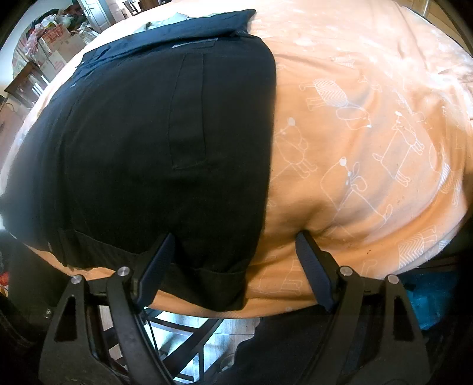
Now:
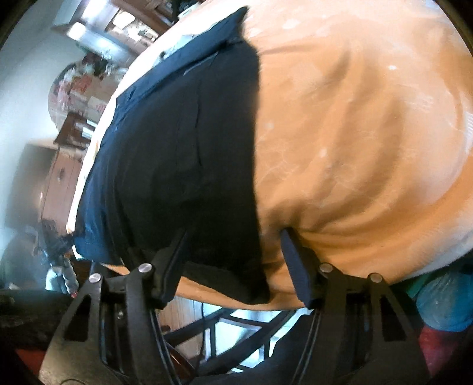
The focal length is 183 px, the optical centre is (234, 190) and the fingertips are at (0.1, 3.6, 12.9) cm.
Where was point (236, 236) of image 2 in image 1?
[240, 231]
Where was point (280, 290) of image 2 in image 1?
[259, 295]
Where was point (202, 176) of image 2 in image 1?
[208, 151]
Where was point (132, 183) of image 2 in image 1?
[89, 142]
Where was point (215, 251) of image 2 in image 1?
[207, 248]
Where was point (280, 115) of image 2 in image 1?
[302, 116]
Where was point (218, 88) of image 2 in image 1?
[227, 68]
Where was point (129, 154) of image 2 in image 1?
[92, 110]
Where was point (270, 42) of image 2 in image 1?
[283, 49]
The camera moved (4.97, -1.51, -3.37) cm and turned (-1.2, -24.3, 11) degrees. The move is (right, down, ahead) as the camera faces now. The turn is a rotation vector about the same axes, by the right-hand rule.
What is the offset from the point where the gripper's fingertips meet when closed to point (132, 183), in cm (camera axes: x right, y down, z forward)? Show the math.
Same point in image 1: (89, 142)
Lens distortion: too large to triangulate
Depth by eye ≈ 21.2 cm
Right of the camera ≈ -13.2 cm
Down from the camera ≈ -0.8 cm
Offset = (right, down, depth) − fingertips = (-13.2, -0.8, 21.2) − (0.1, 3.6, 12.9) = (-13.3, -4.4, 8.3) cm
Would the fingertips close on that exact spot? no
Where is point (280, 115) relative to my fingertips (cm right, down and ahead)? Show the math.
Same point in image 1: (302, 116)
Lens distortion: large, but it mostly cancels out here
Corrected for the turn = (302, 116) rotated by (1.2, 24.3, -11) degrees = (392, 65)
Disparity in x = 392 − 280 = 112 px
Pixels from centre = 392 − 234 = 158 px
Depth = (focal length × move right − pixels from centre × move ahead) ÷ disparity = (183 × 4.97 − 158 × (-3.37)) ÷ 112 = (909.51 − (-532.46)) ÷ 112 = 1441.97 ÷ 112 = 12.9 cm
Right of the camera ≈ 3.6 cm
Down from the camera ≈ -5.7 cm
Offset = (right, down, depth) − fingertips = (3.6, -5.7, 12.9) − (0.1, 3.6, 12.9) = (3.5, -9.3, 0.0) cm
Would the fingertips close on that exact spot? no
